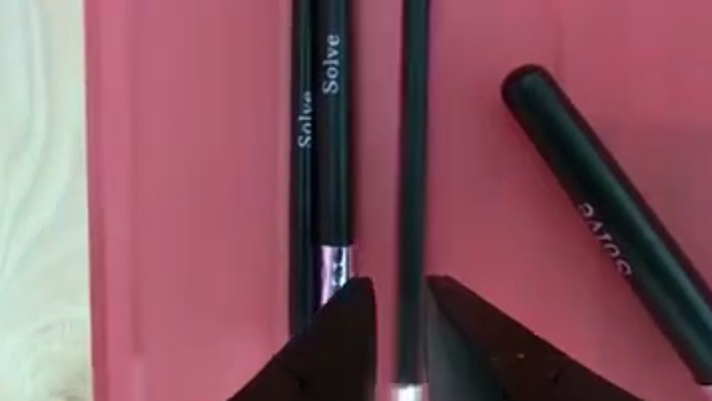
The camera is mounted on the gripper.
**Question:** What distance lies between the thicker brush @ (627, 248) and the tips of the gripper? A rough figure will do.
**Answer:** ~4 centimetres

